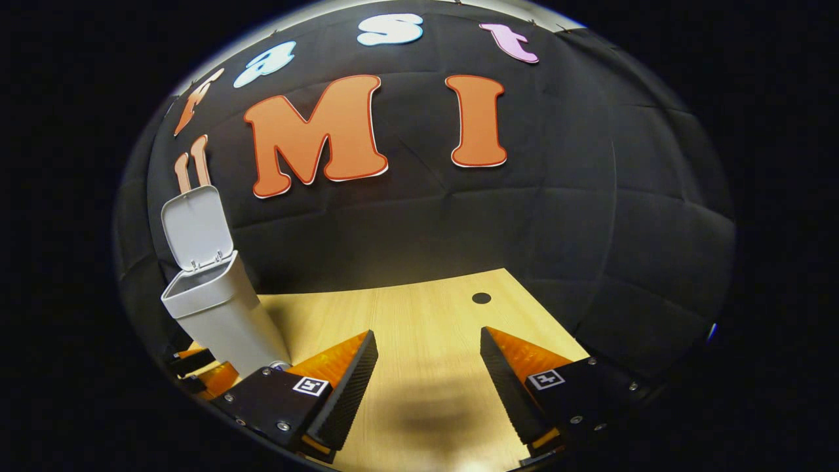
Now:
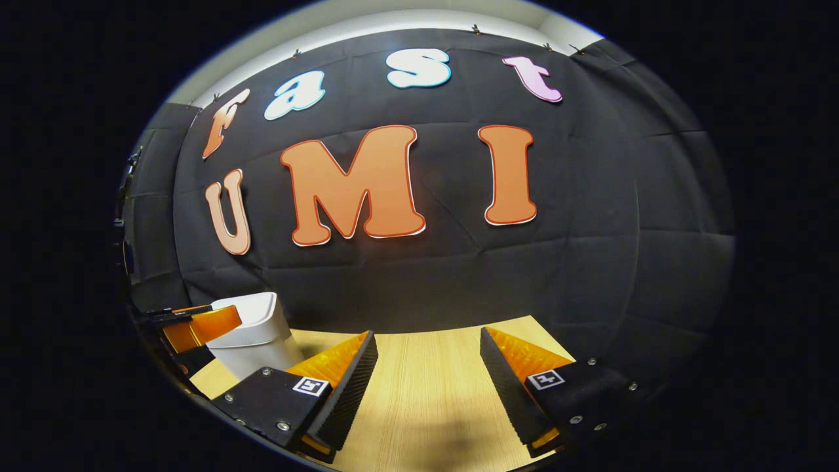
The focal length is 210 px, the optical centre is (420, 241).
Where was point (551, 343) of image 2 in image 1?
[527, 296]
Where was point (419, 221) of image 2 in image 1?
[381, 161]
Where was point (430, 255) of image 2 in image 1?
[395, 200]
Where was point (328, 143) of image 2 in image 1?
[291, 97]
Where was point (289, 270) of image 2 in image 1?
[251, 226]
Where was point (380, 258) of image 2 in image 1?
[342, 205]
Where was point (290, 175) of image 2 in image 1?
[252, 130]
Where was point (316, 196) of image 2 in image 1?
[276, 146]
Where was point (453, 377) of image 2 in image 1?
[426, 331]
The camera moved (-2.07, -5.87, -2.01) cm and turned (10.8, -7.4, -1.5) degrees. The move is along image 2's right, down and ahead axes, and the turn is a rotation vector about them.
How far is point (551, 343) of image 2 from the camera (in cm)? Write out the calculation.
In image 1: (527, 296)
Lens distortion: too large to triangulate
Depth ~ 46.0 cm
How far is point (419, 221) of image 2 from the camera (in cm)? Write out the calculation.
In image 1: (381, 161)
Lens distortion: too large to triangulate
Depth ~ 49.1 cm
